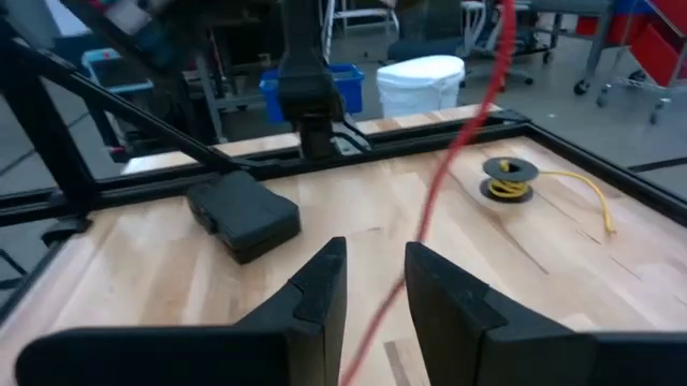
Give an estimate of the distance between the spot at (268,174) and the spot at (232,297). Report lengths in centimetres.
24.3 centimetres
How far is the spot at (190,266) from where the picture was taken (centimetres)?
39.7 centimetres
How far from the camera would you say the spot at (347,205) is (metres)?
0.475 metres
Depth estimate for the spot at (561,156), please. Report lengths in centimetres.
53.4 centimetres
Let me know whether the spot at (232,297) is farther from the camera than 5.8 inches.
yes
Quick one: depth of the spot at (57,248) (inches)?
17.8 inches
